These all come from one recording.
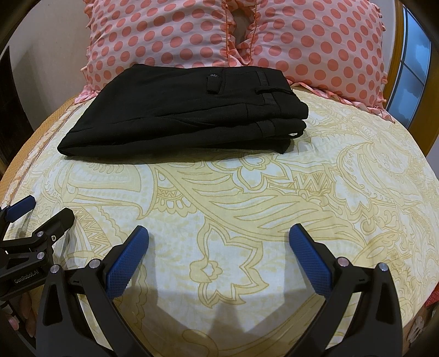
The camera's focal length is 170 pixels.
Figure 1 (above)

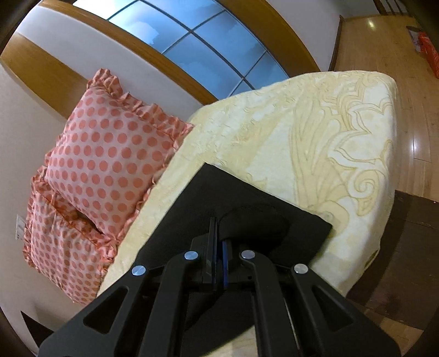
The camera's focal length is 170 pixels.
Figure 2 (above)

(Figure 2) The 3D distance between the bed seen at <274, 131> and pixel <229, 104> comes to 7.0 inches.
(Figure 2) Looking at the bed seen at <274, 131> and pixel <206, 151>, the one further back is pixel <206, 151>.
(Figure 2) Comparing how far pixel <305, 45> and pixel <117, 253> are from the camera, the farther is pixel <305, 45>.
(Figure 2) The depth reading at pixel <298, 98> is 6.6 inches.
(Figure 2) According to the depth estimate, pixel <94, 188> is 14.7 inches from the camera.
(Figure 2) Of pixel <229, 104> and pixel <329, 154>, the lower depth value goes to pixel <329, 154>.
